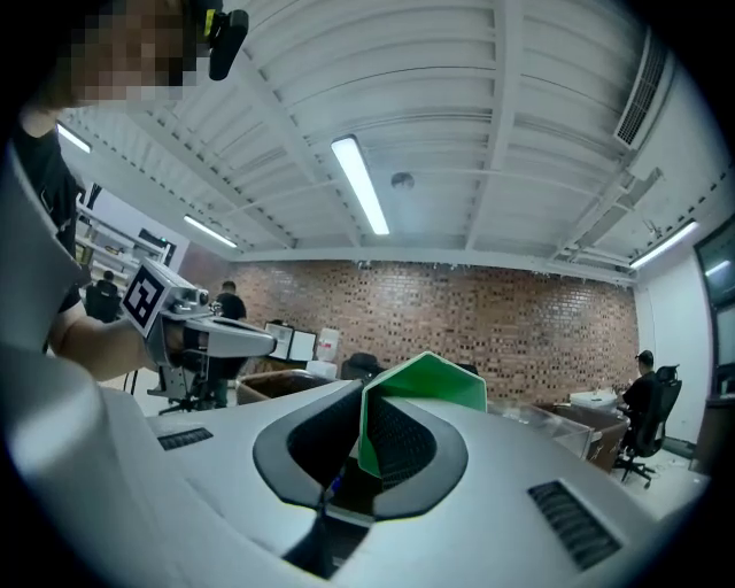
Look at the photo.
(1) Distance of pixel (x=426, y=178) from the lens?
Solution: 2.09 m
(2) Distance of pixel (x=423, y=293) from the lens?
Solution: 3.01 m
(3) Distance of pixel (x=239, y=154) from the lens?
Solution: 2.41 m
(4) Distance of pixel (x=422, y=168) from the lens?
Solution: 1.97 m
